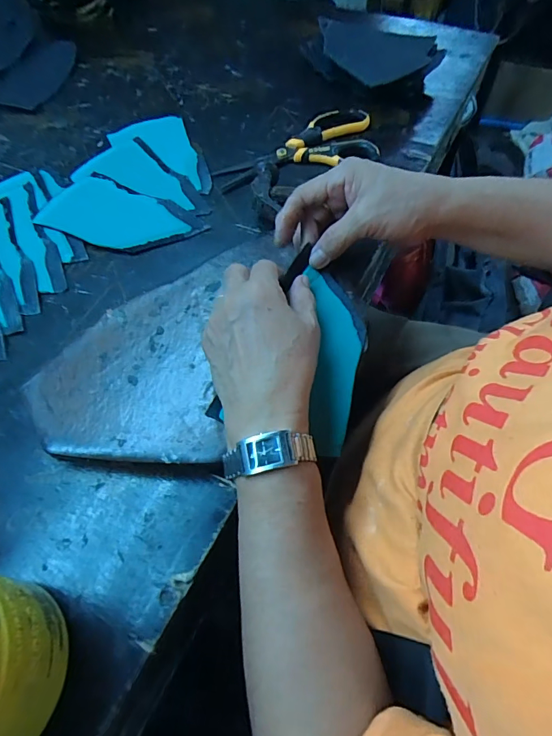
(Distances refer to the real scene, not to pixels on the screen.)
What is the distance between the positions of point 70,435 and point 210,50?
61.4cm

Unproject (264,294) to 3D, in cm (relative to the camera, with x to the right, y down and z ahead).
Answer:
(-0.8, -4.9, 28.6)

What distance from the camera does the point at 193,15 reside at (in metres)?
0.700

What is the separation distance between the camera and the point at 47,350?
370 millimetres

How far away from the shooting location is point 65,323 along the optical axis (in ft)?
1.270

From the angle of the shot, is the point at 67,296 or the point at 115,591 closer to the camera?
the point at 115,591

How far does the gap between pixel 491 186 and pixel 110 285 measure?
334 mm

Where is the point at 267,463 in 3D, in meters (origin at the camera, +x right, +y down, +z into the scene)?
(-0.005, 0.055, 0.247)

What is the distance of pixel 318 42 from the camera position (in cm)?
61.1

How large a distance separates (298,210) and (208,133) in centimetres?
26.5

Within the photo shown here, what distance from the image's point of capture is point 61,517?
11.63 inches

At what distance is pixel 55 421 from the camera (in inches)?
12.36

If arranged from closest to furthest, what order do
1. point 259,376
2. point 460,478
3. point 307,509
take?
point 460,478 < point 307,509 < point 259,376

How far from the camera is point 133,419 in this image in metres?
0.312

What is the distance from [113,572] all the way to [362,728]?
0.551ft

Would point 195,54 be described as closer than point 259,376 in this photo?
No

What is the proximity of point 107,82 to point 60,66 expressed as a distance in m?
0.090

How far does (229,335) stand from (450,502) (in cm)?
16.6

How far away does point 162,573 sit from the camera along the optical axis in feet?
0.899

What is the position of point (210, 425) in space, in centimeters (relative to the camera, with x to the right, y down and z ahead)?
(-4.7, 4.1, 30.3)

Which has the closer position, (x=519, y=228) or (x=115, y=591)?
(x=115, y=591)

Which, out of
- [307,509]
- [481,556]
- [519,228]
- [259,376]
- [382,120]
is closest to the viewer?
[481,556]

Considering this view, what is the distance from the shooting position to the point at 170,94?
586 mm
